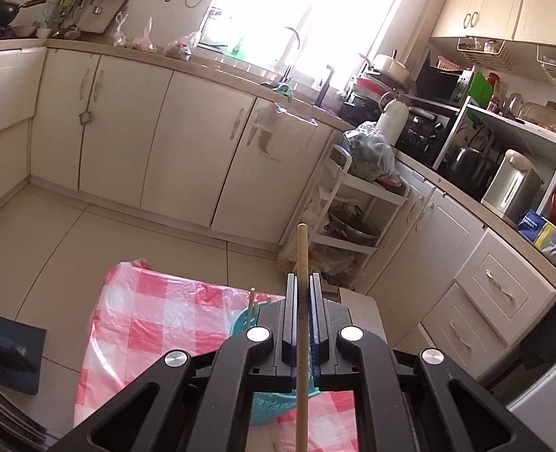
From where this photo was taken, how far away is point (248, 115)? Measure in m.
1.03
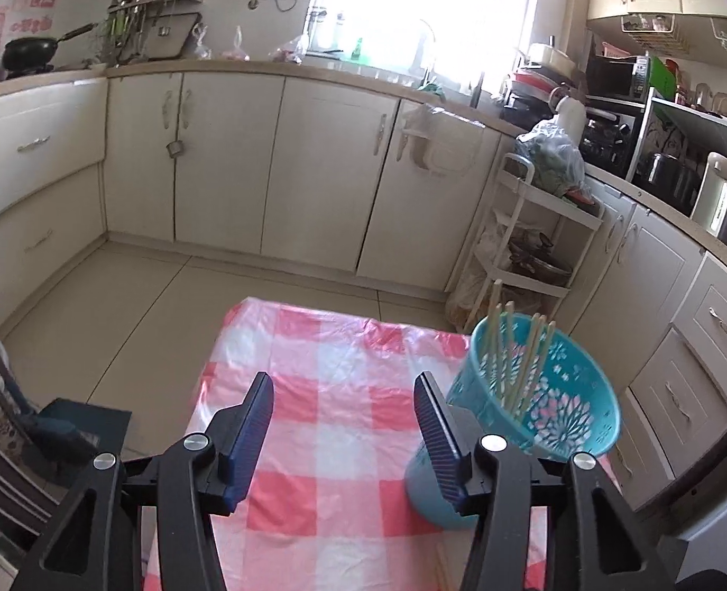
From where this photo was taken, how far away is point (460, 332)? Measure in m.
1.15
